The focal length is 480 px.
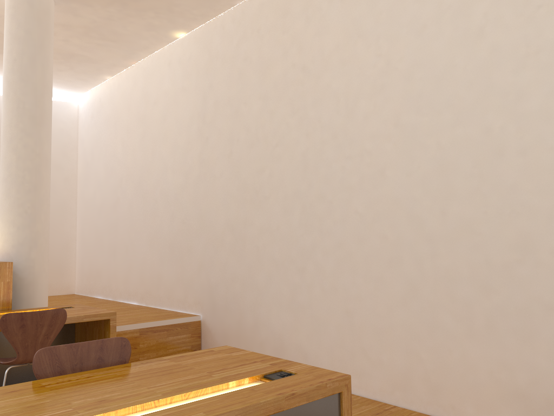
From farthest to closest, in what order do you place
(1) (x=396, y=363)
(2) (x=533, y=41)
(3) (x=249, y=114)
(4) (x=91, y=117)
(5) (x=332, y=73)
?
1. (4) (x=91, y=117)
2. (3) (x=249, y=114)
3. (5) (x=332, y=73)
4. (1) (x=396, y=363)
5. (2) (x=533, y=41)

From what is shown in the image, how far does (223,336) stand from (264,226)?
1.22m

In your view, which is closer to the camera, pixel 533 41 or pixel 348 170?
pixel 533 41

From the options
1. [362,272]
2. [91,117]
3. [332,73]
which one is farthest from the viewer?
[91,117]

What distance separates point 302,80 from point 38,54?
8.30ft

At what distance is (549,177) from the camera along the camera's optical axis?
2561mm

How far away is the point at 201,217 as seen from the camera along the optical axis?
16.6 feet

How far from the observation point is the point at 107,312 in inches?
140

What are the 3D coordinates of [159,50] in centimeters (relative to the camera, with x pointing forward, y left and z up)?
(591, 144, 194)

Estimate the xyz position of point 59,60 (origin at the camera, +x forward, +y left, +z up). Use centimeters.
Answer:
(631, 286, 193)

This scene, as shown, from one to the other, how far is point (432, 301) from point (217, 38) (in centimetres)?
345

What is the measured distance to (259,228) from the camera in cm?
434

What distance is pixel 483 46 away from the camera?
2.86 metres

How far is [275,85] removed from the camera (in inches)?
168

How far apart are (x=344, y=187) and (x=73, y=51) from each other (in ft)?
14.1

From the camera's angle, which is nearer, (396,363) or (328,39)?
(396,363)

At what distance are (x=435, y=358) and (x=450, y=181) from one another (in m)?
1.11

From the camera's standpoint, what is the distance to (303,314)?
388 cm

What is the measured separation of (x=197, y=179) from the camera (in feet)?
16.9

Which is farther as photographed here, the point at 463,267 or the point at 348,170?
the point at 348,170

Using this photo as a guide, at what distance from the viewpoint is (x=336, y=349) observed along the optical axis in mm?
3606

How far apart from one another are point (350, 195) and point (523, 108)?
4.29 ft

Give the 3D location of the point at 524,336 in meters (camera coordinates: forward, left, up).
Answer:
(2.62, -1.35, -0.70)
